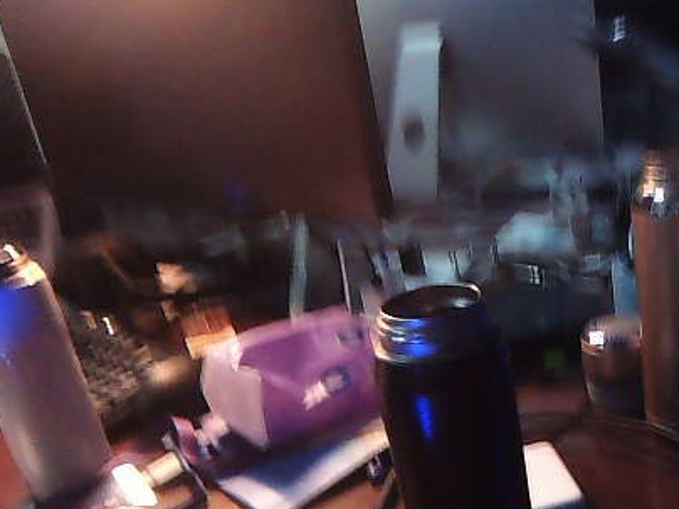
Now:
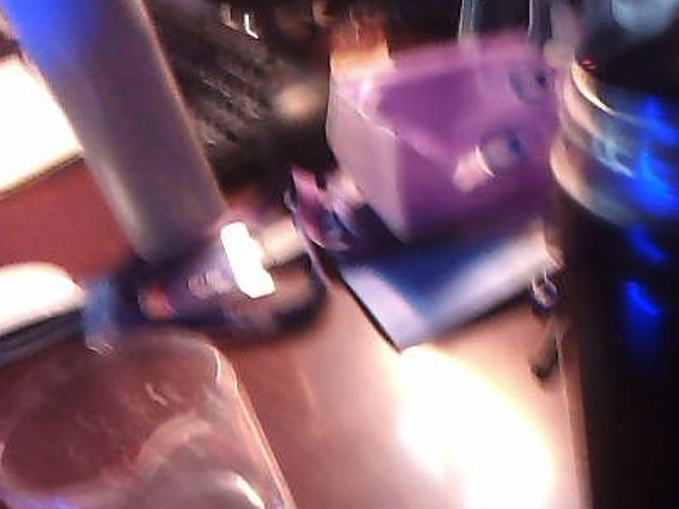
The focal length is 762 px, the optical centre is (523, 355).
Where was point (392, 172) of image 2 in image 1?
[257, 402]
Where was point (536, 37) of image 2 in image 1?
[352, 309]
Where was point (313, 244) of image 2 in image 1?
[191, 465]
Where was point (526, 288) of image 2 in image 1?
[365, 468]
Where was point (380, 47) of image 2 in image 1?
[228, 329]
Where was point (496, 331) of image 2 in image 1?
[345, 499]
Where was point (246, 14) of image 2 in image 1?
[105, 317]
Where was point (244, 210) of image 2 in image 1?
[128, 454]
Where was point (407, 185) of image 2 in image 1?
[269, 410]
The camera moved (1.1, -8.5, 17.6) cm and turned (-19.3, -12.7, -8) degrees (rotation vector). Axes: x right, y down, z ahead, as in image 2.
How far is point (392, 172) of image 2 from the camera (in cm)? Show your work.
Match in image 1: (257, 402)
Lens distortion: small
Corrected for the turn = (257, 402) rotated by (19.3, 12.7, 8) degrees = (443, 118)
Disparity in y = 118 - 172 = -54 px
Pixels from centre = 118 - 355 = -237 px
Depth = (focal length * move down - pixels from centre * move ahead) / disparity = (762 * (-8.5) - (-237) * 17.6) / (-54) = (-6477 - (-4171.2)) / (-54) = -2305.8 / (-54) = 42.7 cm
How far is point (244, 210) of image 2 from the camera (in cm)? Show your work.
Match in image 1: (128, 454)
Lens distortion: small
Corrected for the turn = (128, 454) rotated by (19.3, 12.7, 8) degrees = (326, 155)
Disparity in x = 326 - 244 = 82 px
Pixels from centre = 326 - 523 = -197 px
Depth = (focal length * move right - pixels from centre * move ahead) / disparity = (762 * 1.1 - (-197) * 17.6) / 82 = (838.2 - (-3467.2)) / 82 = 4305.4 / 82 = 52.5 cm
